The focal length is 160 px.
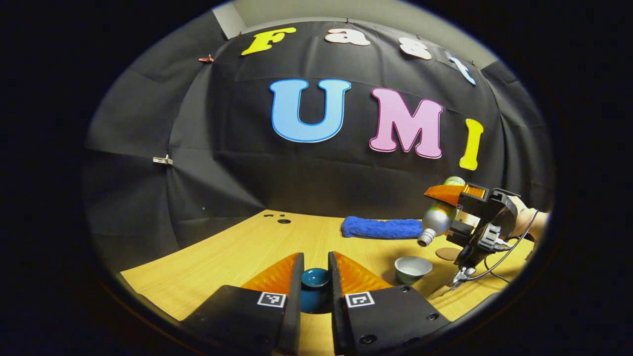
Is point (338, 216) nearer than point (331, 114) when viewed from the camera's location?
No

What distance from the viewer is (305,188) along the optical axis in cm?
67.3

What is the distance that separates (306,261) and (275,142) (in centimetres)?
51.5

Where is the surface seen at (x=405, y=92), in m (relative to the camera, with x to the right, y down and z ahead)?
(0.398, -0.458, 0.508)

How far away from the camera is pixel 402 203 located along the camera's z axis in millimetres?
645

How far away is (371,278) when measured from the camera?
8.7 cm

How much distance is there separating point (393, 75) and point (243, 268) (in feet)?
3.069

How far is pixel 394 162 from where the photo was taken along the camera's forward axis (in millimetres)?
600

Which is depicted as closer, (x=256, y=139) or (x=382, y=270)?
(x=382, y=270)

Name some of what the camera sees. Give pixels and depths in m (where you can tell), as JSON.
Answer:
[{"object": "round coaster", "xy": [448, 253]}, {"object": "teal teacup lid", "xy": [315, 278], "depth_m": 0.108}]

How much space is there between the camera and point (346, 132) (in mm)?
588

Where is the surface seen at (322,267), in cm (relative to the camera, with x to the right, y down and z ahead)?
(1.4, 20.6, 29.5)

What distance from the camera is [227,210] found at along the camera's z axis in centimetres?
68.0

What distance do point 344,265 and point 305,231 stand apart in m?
0.438

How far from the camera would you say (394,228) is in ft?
1.667

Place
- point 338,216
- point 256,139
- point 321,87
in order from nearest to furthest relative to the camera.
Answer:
point 321,87 < point 256,139 < point 338,216

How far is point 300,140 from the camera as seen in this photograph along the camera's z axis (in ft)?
1.975

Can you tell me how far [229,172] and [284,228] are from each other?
15.67 inches
